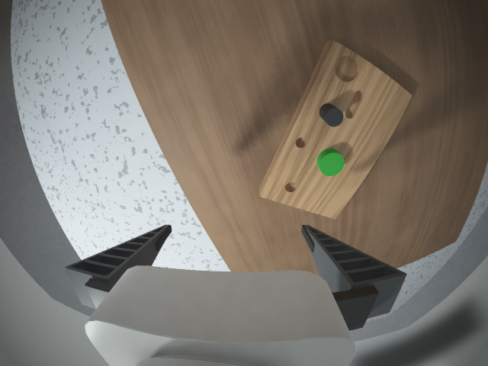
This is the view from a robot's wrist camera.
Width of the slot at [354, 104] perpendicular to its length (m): 0.008
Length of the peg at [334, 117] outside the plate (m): 0.015
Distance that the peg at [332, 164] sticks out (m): 0.009
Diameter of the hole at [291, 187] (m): 0.011
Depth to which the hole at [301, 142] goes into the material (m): 0.005
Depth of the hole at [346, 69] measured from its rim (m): 0.005
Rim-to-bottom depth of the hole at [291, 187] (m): 0.004
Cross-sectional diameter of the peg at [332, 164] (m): 0.022
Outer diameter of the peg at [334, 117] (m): 0.014
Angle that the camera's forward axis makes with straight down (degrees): 33
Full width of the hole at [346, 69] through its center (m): 0.020
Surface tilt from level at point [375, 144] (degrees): 0
